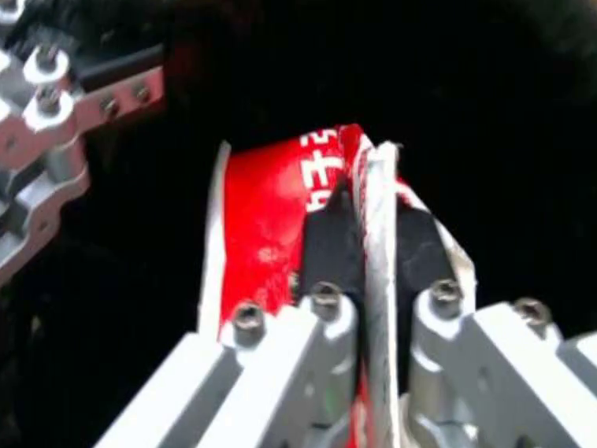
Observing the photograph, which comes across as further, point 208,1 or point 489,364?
point 208,1

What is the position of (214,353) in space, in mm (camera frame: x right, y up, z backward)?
(-16, -19, -79)

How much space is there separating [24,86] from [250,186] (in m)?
0.071

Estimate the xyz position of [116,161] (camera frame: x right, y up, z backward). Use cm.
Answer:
(-6.5, 1.7, -14.3)

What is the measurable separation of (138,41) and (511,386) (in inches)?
4.90

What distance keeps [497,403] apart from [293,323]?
0.041 m

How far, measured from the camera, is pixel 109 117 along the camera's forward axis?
0.410 ft

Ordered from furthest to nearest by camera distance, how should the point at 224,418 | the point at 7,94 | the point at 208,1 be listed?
1. the point at 208,1
2. the point at 7,94
3. the point at 224,418

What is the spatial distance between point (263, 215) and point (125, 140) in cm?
5.2

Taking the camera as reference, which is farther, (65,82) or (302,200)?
(302,200)

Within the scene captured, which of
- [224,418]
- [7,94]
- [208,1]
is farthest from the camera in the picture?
[208,1]

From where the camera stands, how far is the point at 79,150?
12.1cm

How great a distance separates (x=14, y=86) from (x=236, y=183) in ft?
0.228

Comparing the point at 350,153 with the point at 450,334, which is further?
the point at 350,153

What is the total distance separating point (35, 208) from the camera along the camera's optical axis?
118mm

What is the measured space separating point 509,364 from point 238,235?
0.097 metres

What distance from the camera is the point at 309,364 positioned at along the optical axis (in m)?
0.078

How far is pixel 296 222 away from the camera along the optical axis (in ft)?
0.461

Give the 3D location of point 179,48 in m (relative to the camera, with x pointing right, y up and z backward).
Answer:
(-0.040, 0.045, -0.132)

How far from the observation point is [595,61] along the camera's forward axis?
11.1 centimetres

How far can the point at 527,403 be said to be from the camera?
0.205 ft

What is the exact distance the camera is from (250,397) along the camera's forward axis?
0.222 ft

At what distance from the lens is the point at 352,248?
108 mm
